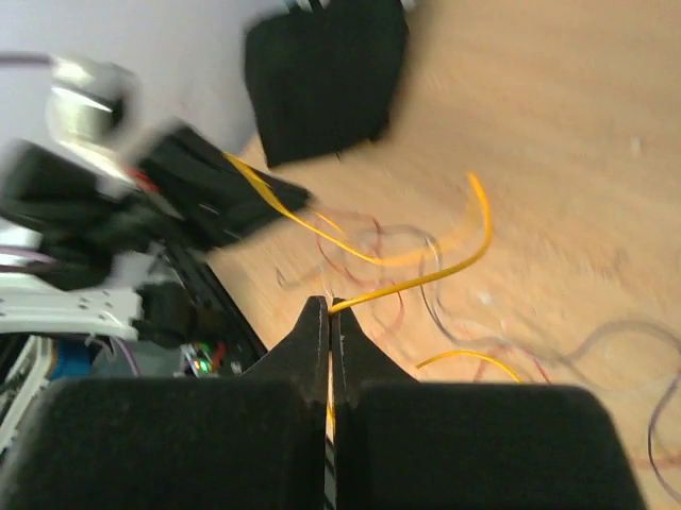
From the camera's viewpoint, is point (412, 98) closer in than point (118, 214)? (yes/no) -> no
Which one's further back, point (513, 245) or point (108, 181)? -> I think point (513, 245).
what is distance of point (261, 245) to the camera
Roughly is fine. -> Maybe 28 inches.
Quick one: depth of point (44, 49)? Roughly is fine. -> I'd say 25 inches.
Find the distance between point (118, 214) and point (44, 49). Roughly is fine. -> About 19 inches.
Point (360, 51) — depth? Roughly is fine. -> Estimated at 24 inches.
